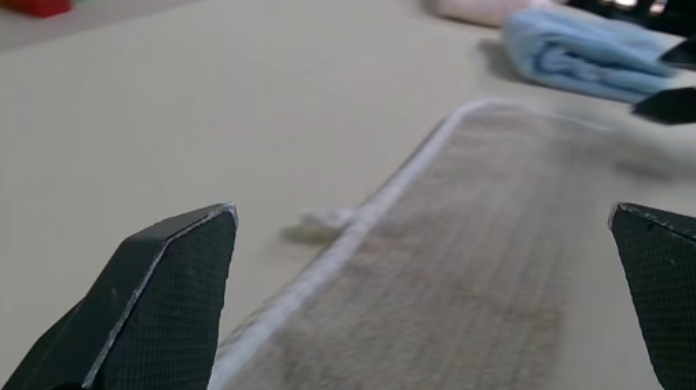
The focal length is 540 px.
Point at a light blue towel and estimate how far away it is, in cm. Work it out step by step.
Location: (588, 56)
Edges: (503, 38), (674, 72)
Apparent size = sqrt((674 - 503)^2 + (72 - 38)^2) = 174 px
Actual size ≈ 16.1 cm
Depth = focal length * actual size / apparent size = 540 * 16.1 / 174 = 50.0 cm
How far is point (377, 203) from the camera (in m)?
0.295
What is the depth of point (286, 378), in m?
0.192
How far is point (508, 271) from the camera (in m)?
0.262
